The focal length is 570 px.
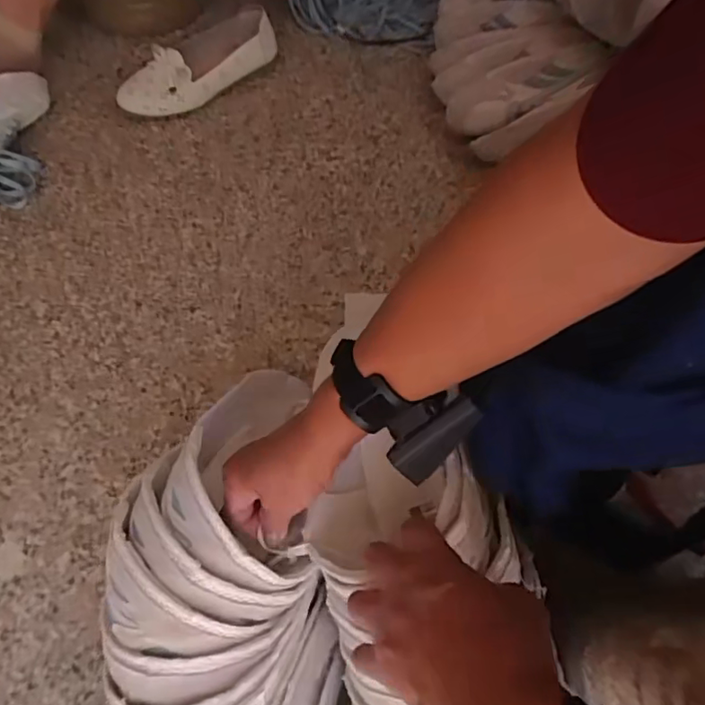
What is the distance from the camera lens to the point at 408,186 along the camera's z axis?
74.4cm

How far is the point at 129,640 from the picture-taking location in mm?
393

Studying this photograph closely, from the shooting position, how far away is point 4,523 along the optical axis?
0.540m

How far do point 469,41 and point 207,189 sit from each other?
1.288 ft

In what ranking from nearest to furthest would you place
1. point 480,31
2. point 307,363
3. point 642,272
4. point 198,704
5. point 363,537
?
point 642,272 → point 198,704 → point 363,537 → point 307,363 → point 480,31

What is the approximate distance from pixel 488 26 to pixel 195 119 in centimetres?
40.5

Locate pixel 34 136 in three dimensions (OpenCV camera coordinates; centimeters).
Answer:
(-42.8, -29.0, 72.2)

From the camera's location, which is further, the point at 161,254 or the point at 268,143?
the point at 268,143

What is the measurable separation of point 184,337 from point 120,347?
7.1cm

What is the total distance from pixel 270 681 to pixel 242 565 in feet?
0.265

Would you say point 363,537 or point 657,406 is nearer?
point 657,406

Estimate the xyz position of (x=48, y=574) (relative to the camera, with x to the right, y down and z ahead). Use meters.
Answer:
(-0.283, 0.205, 0.527)

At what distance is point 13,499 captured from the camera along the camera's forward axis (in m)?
0.550

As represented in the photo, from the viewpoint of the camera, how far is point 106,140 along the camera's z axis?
73.9cm

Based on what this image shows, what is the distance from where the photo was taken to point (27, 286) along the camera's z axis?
644mm

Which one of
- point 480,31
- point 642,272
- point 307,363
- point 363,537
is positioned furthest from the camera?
point 480,31

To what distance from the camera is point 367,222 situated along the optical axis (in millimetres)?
718

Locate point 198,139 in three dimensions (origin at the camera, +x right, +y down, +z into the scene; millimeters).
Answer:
(-212, -293, 750)

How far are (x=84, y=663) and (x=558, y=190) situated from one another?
1.750 ft

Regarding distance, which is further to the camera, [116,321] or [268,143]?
[268,143]

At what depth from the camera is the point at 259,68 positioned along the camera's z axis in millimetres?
783

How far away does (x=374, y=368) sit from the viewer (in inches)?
13.58

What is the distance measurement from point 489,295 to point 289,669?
0.979 feet
